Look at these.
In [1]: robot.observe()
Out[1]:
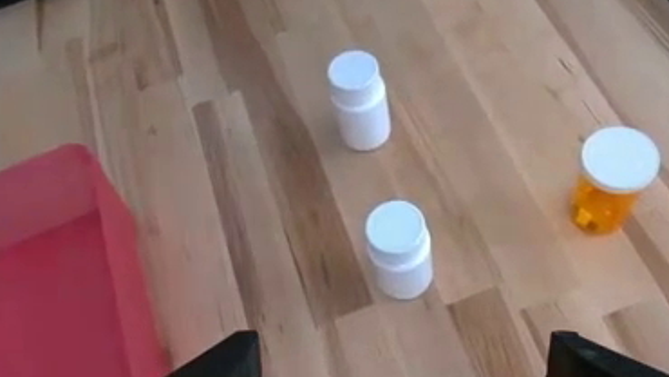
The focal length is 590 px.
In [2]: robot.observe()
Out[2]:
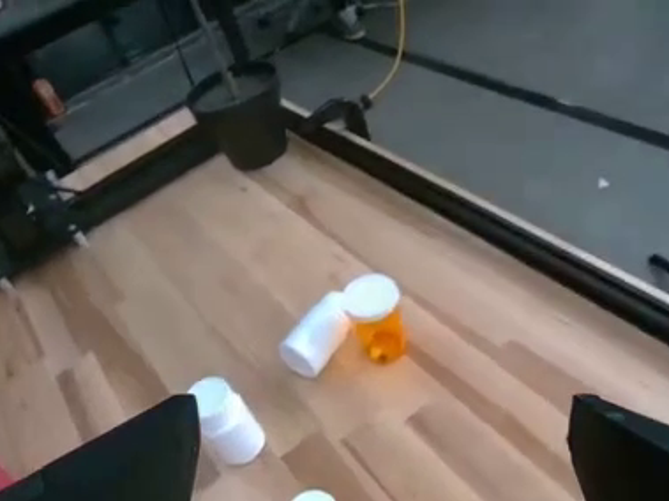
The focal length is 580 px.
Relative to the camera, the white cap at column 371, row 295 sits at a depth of 17.7 in.
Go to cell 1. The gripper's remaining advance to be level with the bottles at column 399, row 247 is 8.9 in.
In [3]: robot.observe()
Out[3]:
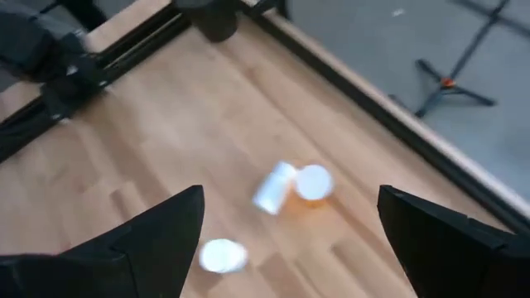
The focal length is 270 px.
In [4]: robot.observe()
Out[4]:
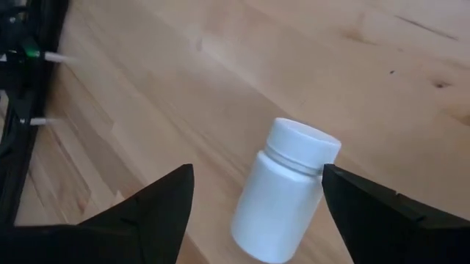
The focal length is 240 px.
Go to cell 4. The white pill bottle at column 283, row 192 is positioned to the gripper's right.
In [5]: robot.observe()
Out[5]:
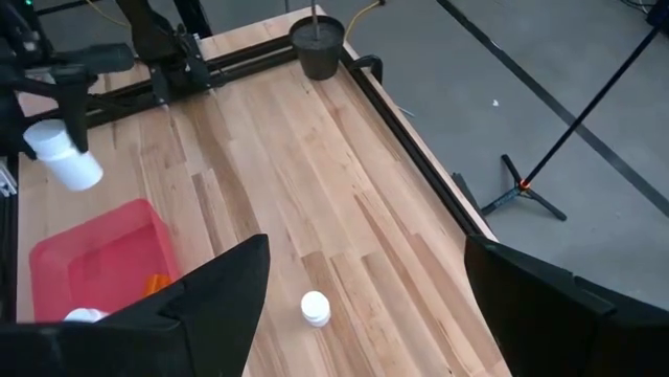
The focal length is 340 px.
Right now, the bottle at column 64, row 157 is 14.7 in from the gripper tips.
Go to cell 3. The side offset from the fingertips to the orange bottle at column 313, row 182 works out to 1.7 in right.
